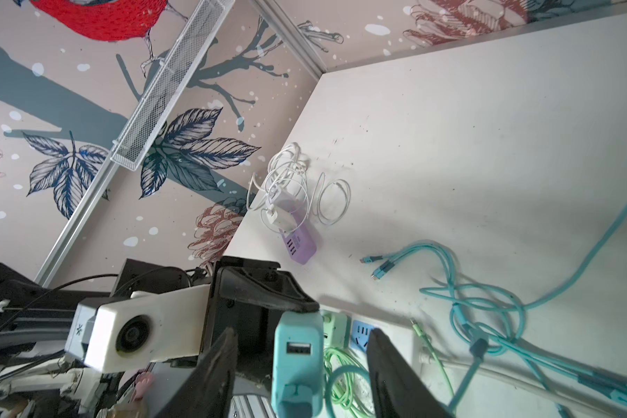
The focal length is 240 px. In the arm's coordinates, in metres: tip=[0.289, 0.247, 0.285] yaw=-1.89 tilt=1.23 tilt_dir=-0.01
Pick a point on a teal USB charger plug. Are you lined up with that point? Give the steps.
Teal USB charger plug: pixel (297, 344)
Going straight down, the gripper lands at: (462, 373)
Offset right in the image ≈ -0.021 m
Offset up in the image ≈ 0.003 m
Image right, in the arm's axes = (cos(yaw), sin(yaw)) = (cos(-1.89), sin(-1.89)) = (-0.314, -0.949)
Image up, in the arm's axes = (-sin(yaw), cos(yaw)) = (0.949, -0.314)
Move = offset right × image right + offset up × image up = -0.021 × (-0.314, -0.949) + 0.003 × (0.949, -0.314) = (0.009, 0.019) m
Goal = tip + move = (0.289, 0.247) + (0.009, 0.019) = (0.298, 0.266) m
Length of the move = √(0.009² + 0.019²) = 0.021 m
Lined up (within 0.02 m)? 0.021 ≥ 0.02, so no
